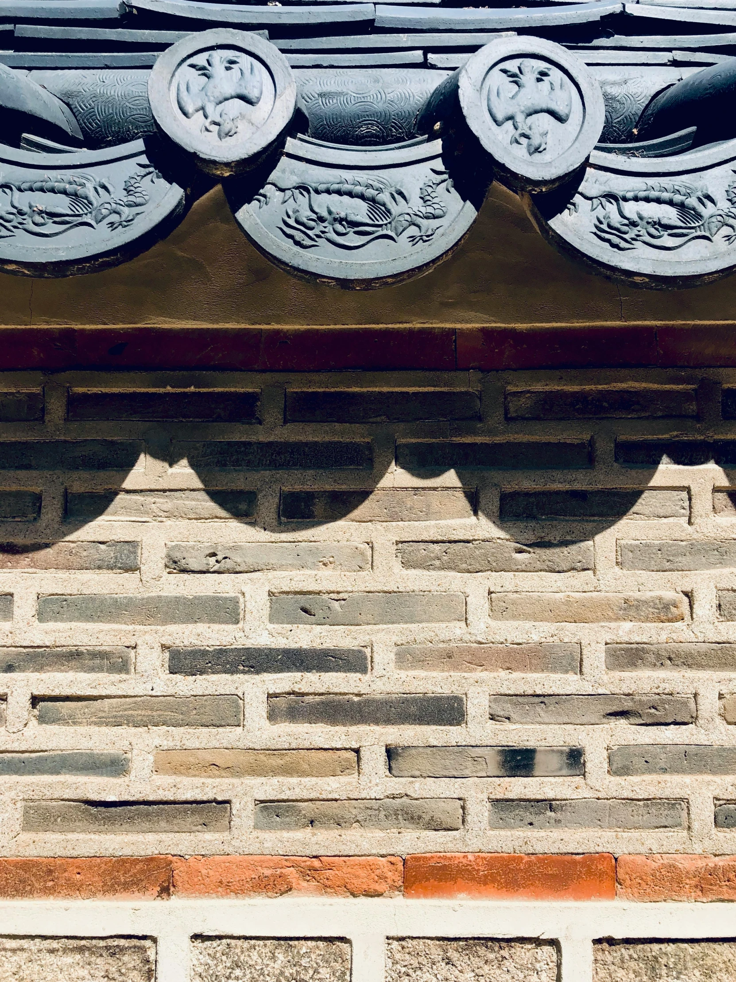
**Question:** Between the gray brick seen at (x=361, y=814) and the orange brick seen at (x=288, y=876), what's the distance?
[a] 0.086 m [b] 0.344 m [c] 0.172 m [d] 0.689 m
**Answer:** [a]

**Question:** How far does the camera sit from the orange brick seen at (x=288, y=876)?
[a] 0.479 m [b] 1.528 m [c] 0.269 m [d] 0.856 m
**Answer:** [d]

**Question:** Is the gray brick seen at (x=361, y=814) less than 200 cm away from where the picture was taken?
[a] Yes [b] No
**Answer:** [a]

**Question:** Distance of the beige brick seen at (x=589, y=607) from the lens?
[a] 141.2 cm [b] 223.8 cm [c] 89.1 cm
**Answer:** [c]

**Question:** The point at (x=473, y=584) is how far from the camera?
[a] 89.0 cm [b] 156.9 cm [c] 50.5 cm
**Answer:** [a]

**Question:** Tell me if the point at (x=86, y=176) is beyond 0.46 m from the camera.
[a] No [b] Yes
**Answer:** [b]

